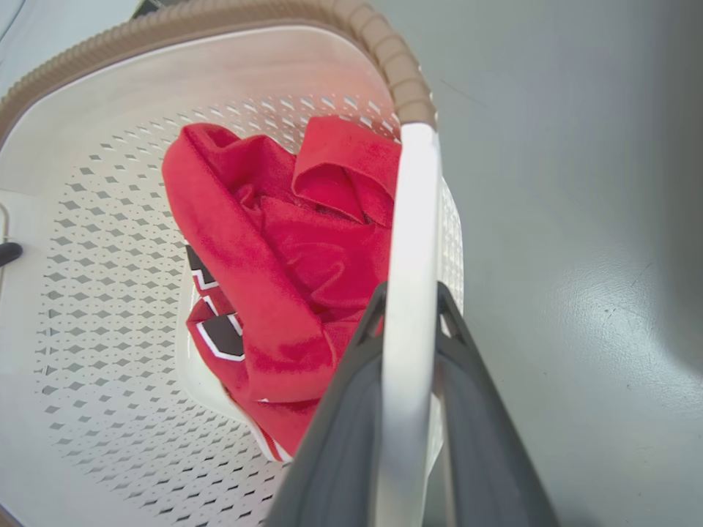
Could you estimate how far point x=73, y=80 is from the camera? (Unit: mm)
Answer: About 185mm.
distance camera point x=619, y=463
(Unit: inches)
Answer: That's 7in.
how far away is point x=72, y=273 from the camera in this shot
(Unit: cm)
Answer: Depth: 26cm.
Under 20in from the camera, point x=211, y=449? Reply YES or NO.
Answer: YES
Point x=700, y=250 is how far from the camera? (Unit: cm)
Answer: I'd say 18cm.
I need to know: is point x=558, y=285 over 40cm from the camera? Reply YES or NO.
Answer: NO
